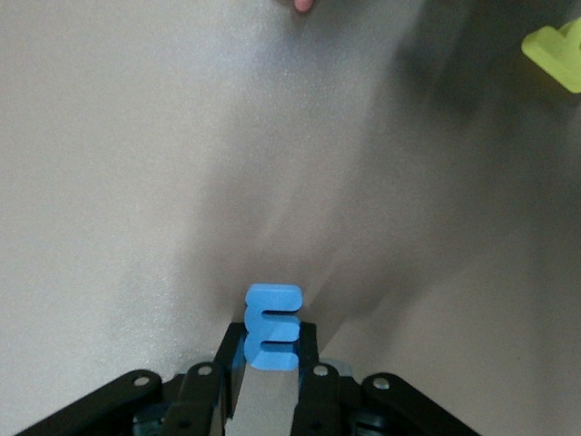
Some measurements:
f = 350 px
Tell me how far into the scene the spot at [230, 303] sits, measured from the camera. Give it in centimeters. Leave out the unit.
15.5
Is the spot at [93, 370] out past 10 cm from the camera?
Yes
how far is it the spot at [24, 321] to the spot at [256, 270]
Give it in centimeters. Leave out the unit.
10.5
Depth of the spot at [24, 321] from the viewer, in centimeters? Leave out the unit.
15.4
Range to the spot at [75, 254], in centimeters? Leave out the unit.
15.0
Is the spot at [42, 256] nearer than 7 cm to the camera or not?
No
